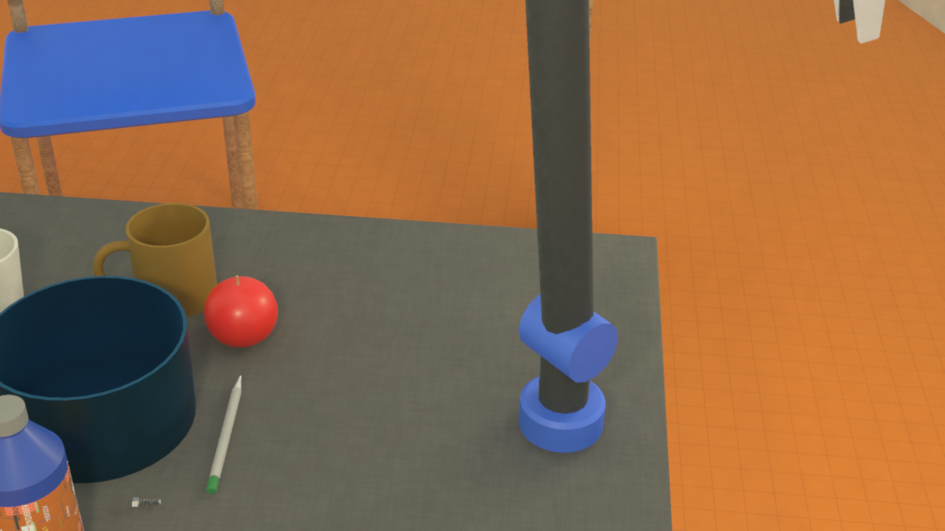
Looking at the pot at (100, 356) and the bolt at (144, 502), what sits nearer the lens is the bolt.
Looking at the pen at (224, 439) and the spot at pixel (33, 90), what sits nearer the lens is the pen at (224, 439).
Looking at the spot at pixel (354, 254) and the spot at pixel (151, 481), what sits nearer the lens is the spot at pixel (151, 481).
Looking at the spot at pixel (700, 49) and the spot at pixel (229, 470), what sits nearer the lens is the spot at pixel (229, 470).
